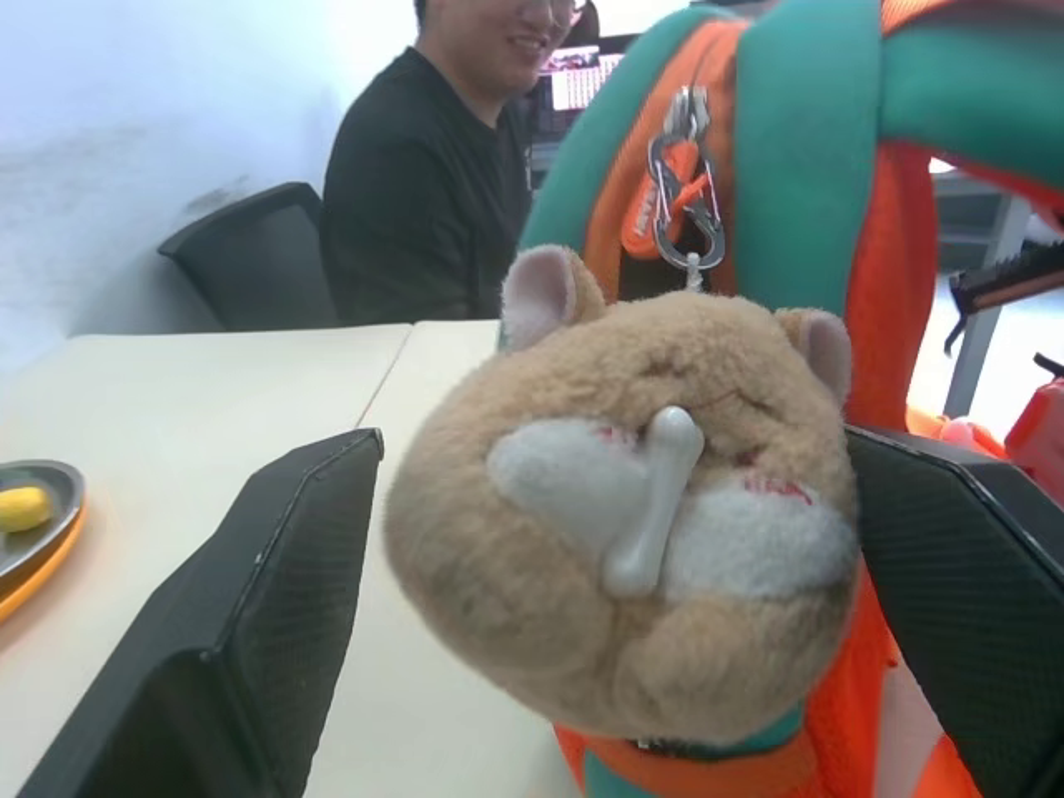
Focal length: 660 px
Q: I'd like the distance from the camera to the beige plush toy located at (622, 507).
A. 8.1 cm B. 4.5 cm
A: A
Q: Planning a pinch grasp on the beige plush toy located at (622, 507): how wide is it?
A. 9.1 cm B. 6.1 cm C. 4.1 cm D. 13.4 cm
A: B
